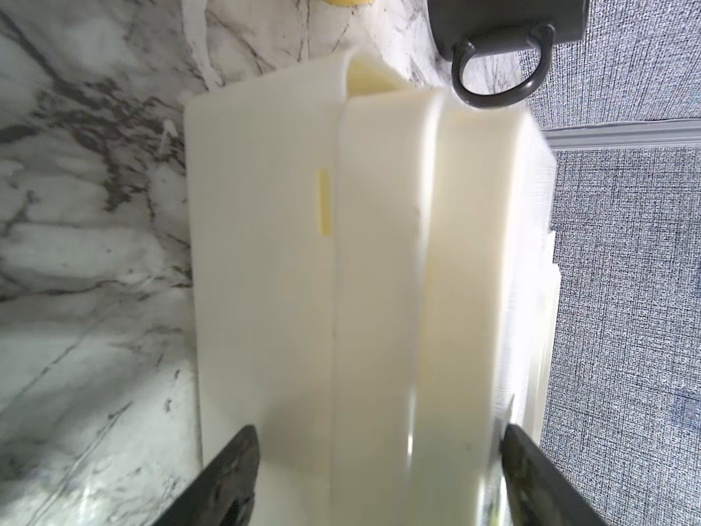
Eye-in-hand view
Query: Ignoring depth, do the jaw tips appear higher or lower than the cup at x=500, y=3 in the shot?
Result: In the shot, the jaw tips appear lower than the cup at x=500, y=3.
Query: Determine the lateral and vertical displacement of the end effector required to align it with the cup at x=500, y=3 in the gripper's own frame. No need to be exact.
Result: The alignment correction needed for the cup at x=500, y=3 in the gripper frame is 8 centimeters to the right and 13 centimeters up.
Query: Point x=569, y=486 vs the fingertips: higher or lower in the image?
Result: Point x=569, y=486 is lower in the image.
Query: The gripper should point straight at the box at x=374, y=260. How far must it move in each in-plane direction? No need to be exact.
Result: Slide 0 centimeters to the right and 5 centimeters up.
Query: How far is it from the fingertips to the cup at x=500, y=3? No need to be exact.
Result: Estimated at 25 centimeters.
